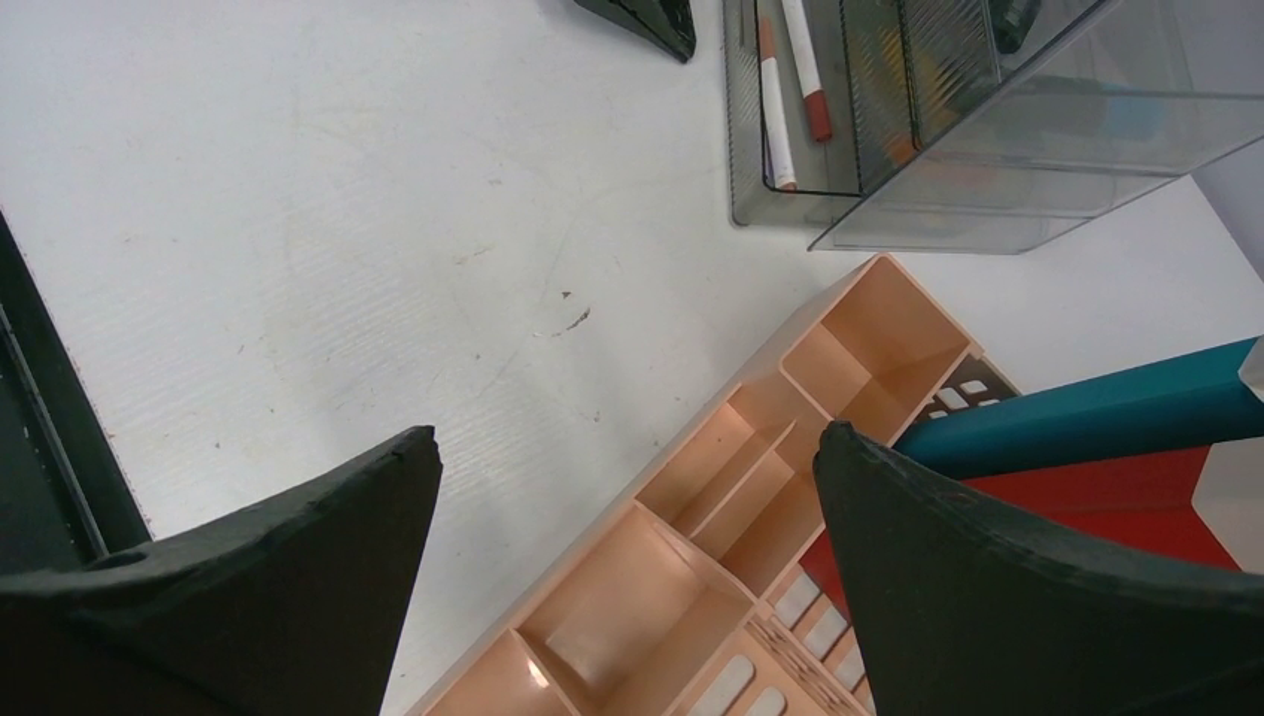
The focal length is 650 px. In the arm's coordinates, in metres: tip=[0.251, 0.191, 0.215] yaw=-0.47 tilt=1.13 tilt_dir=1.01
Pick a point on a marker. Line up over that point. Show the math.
Marker: at (814, 103)
Going straight down, the gripper lands at: (559, 485)
Error right in the picture ≈ 0.155 m
Error up in the picture ≈ 0.239 m
Picture right, in the arm's axes = (cos(yaw), sin(yaw)) = (cos(-0.47), sin(-0.47)) = (0.892, -0.453)
Picture up, in the arm's axes = (-sin(yaw), cos(yaw)) = (0.453, 0.892)
Move = error right × picture right + error up × picture up = 0.155 × (0.892, -0.453) + 0.239 × (0.453, 0.892) = (0.247, 0.143) m
New position = tip + move = (0.251, 0.191) + (0.247, 0.143) = (0.498, 0.334) m
Distance to move = √(0.247² + 0.143²) = 0.285 m
Lined up before moving (within 0.02 m)? 0.285 ≥ 0.02, so no
